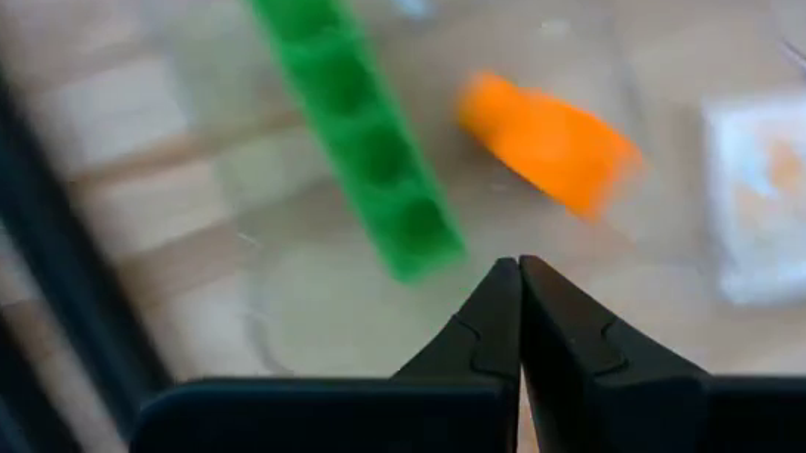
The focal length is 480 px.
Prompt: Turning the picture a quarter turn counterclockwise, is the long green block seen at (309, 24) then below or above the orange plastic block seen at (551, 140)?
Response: Below.

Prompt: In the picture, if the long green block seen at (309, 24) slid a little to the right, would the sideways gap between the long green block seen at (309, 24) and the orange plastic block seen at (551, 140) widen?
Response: No.

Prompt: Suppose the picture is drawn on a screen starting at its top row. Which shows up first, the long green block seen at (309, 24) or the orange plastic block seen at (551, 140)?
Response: The long green block.

